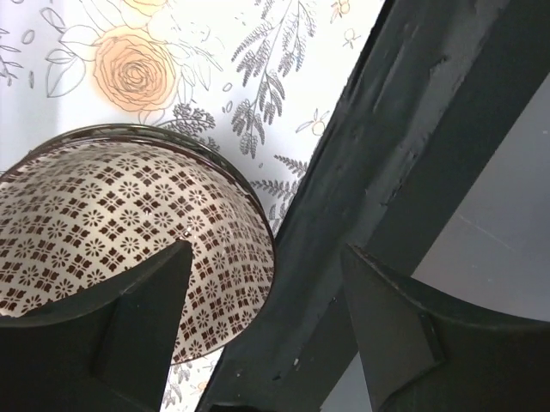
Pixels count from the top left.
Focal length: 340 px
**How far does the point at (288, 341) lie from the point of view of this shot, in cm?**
28.2 cm

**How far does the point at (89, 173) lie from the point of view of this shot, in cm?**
15.8 cm

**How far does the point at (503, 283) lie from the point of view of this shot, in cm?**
30.1 cm

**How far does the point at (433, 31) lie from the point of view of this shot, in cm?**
18.7 cm

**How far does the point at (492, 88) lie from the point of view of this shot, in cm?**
21.0 cm

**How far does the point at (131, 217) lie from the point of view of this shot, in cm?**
17.9 cm

